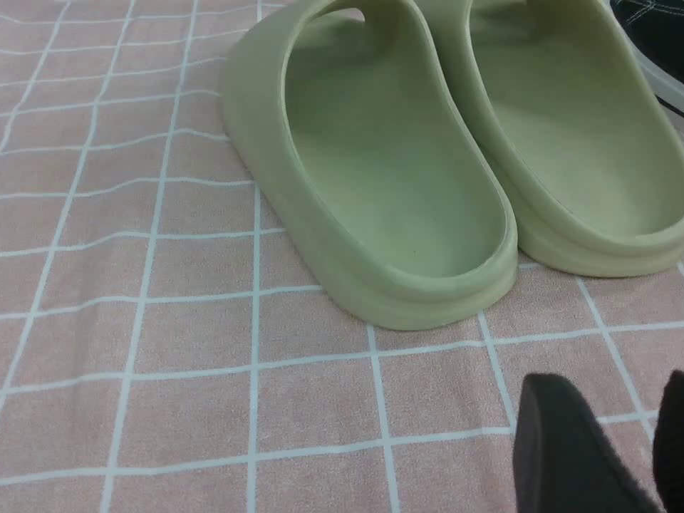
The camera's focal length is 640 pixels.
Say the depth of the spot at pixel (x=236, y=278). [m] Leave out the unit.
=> 0.294
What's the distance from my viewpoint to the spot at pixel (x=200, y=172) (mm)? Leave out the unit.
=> 346
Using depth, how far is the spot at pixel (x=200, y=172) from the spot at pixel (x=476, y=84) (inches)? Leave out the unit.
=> 5.9
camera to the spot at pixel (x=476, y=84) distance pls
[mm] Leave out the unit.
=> 304
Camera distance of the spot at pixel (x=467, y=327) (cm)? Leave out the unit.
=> 26.9
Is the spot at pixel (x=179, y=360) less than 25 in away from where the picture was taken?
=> Yes
